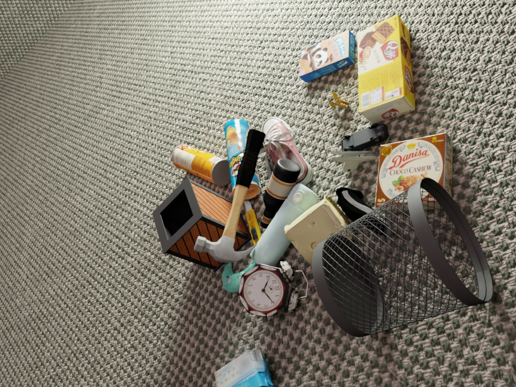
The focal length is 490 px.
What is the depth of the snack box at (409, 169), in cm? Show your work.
Opposite edges: (378, 169), (452, 169)
True span parallel to the image plane ≈ 14.9 cm
Apparent span = 452 − 378 = 74 px
Depth = focal length × true span / apparent span = 490 × 14.9 / 74 = 98.7 cm
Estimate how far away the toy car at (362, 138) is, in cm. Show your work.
Opposite edges: (341, 146), (387, 129)
True span parallel to the image plane ≈ 11.0 cm
Apparent span = √((387 − 341)² + (146 − 129)²) = 49 px
Depth = focal length × true span / apparent span = 490 × 11.0 / 49 = 110.0 cm
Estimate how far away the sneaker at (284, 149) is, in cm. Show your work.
Opposite edges: (271, 117), (304, 184)
True span parallel to the image plane ≈ 18.7 cm
Apparent span = √((304 − 271)² + (184 − 117)²) = 75 px
Depth = focal length × true span / apparent span = 490 × 18.7 / 75 = 122.2 cm
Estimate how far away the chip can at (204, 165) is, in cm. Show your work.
Opposite edges: (172, 151), (230, 178)
True span parallel to the image plane ≈ 18.3 cm
Apparent span = √((230 − 172)² + (178 − 151)²) = 64 px
Depth = focal length × true span / apparent span = 490 × 18.3 / 64 = 140.1 cm
